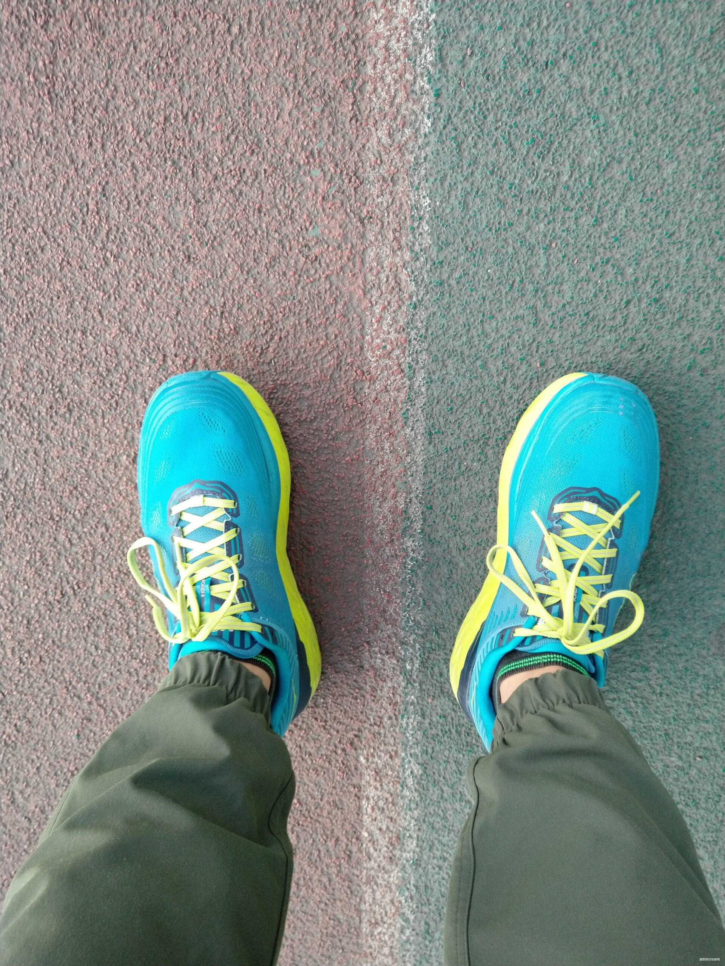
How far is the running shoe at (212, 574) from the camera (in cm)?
57.6
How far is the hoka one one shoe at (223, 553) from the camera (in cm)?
57.6
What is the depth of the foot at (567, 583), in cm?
56.9
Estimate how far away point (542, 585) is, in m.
0.510
